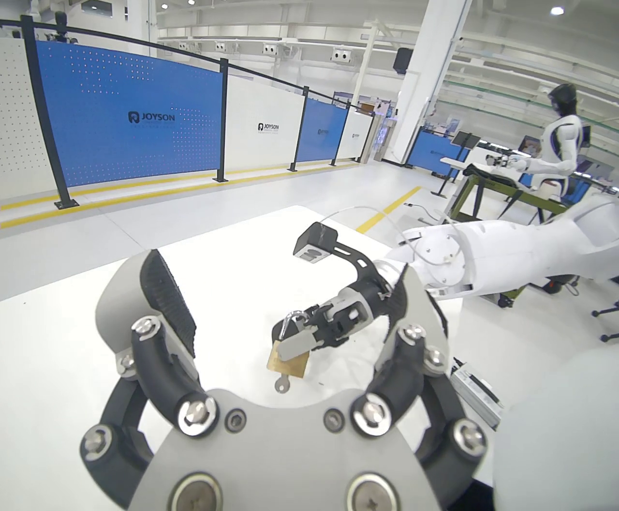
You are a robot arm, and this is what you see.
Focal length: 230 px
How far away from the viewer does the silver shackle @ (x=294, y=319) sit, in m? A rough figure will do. 0.32
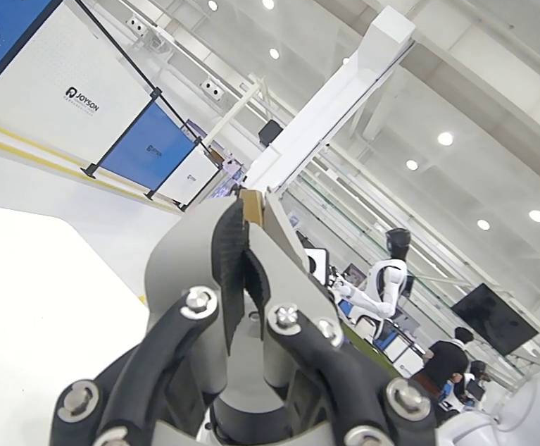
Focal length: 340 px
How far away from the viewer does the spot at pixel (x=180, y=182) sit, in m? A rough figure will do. 5.51
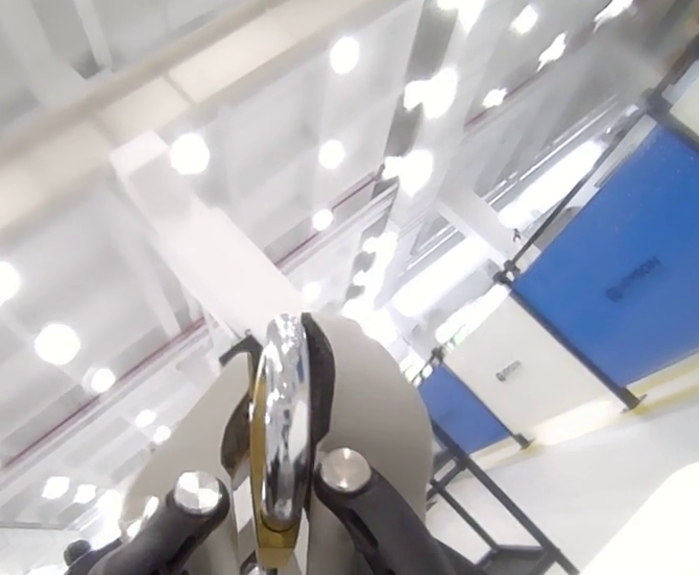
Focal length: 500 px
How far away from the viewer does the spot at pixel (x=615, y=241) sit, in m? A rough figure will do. 2.79
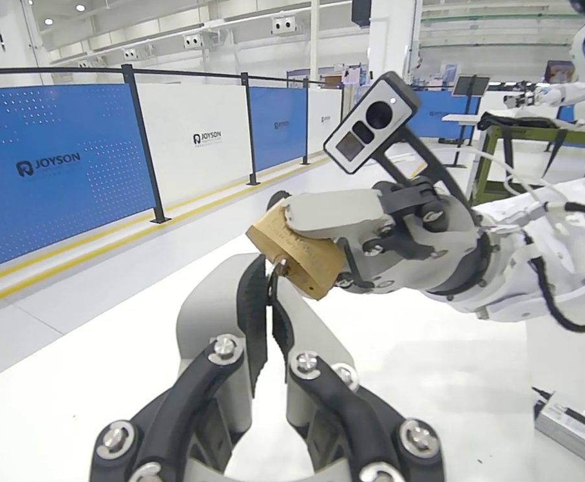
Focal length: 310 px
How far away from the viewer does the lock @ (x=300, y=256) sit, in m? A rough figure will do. 0.14
